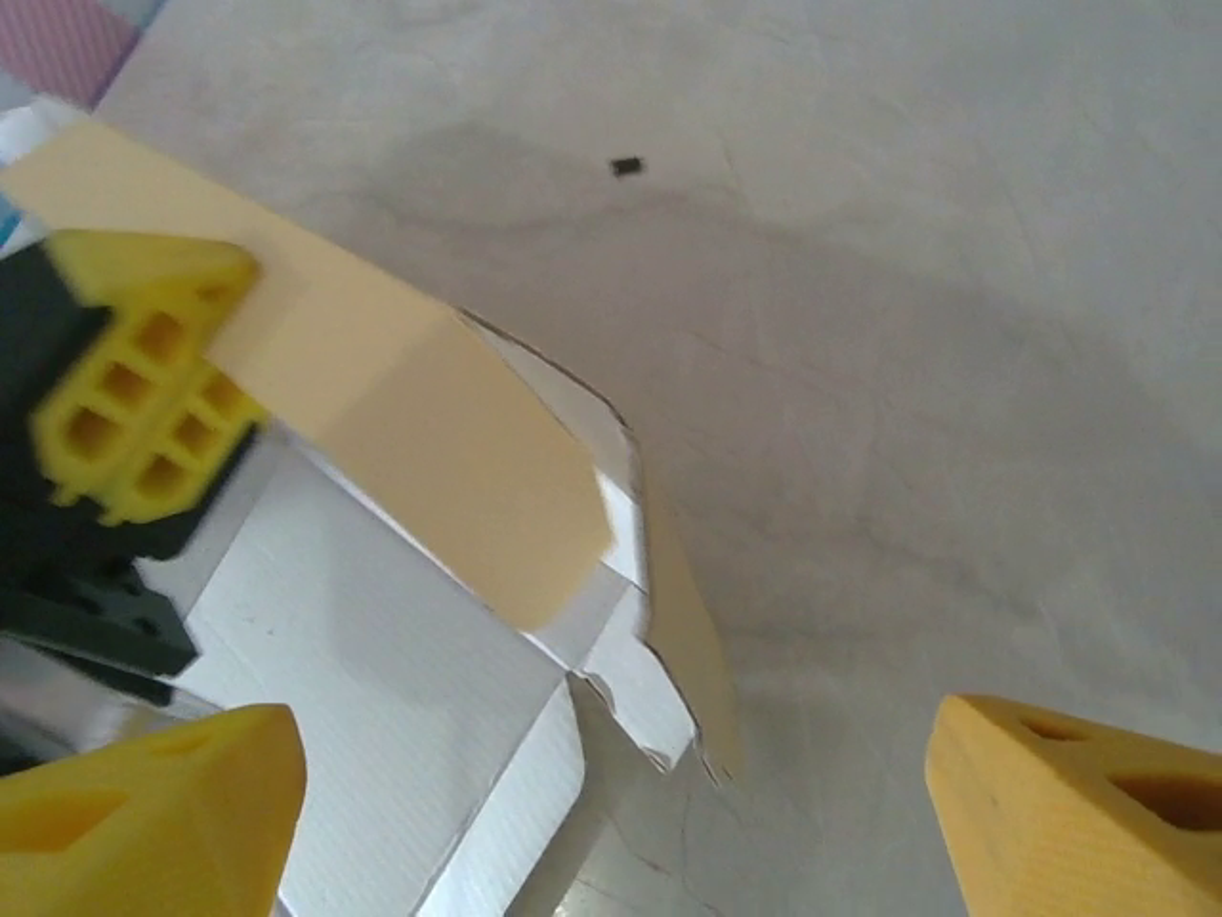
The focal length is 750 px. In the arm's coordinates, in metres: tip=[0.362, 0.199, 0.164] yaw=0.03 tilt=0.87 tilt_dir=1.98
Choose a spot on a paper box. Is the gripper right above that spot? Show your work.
Paper box: pixel (447, 539)
Spot straight below the gripper: (818, 729)
Gap right in the picture ≈ -0.046 m
Gap up in the picture ≈ 0.036 m
Picture right, in the arm's axes = (cos(yaw), sin(yaw)) = (cos(0.03), sin(0.03)) = (1.000, 0.030)
Picture up, in the arm's axes = (-sin(yaw), cos(yaw)) = (-0.030, 1.000)
Move = gap right · picture right + gap up · picture up = -0.046 · (1.000, 0.030) + 0.036 · (-0.030, 1.000) = (-0.047, 0.035) m
Target = tip + move = (0.362, 0.199) + (-0.047, 0.035) = (0.315, 0.234) m
Length of the move = √((-0.047)² + 0.035²) = 0.059 m
Lined up (within 0.02 m)? 0.059 ≥ 0.02, so no
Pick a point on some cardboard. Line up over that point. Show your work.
Cardboard: pixel (375, 371)
Spot straight below the gripper: (818, 729)
Gap right in the picture ≈ -0.052 m
Gap up in the picture ≈ 0.066 m
Picture right, in the arm's axes = (cos(yaw), sin(yaw)) = (cos(0.03), sin(0.03)) = (1.000, 0.030)
Picture up, in the arm's axes = (-sin(yaw), cos(yaw)) = (-0.030, 1.000)
Move = gap right · picture right + gap up · picture up = -0.052 · (1.000, 0.030) + 0.066 · (-0.030, 1.000) = (-0.054, 0.064) m
Target = tip + move = (0.362, 0.199) + (-0.054, 0.064) = (0.308, 0.263) m
Length of the move = √((-0.054)² + 0.064²) = 0.084 m
Lined up before moving (within 0.02 m)? 0.084 ≥ 0.02, so no
